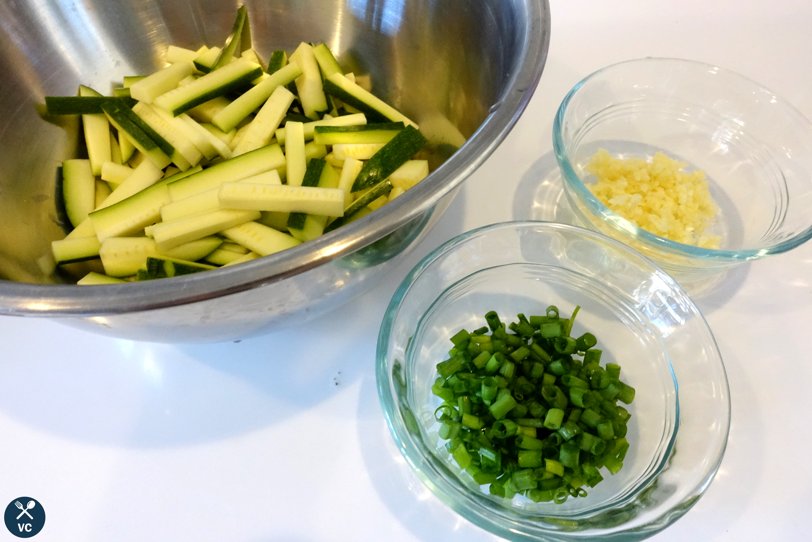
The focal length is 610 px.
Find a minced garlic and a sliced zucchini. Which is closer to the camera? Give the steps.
Minced garlic: at (656, 196), depth ≈ 25.7 cm
Sliced zucchini: at (282, 197), depth ≈ 21.9 cm
Compare the depths: 21.9 < 25.7
Closer to the camera: sliced zucchini
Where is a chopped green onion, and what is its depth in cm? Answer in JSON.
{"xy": [532, 408], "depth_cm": 21.0}
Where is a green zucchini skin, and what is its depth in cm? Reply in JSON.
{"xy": [83, 104], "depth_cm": 26.0}
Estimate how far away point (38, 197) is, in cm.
25.9
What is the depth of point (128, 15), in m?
0.291
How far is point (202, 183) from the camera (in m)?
0.236
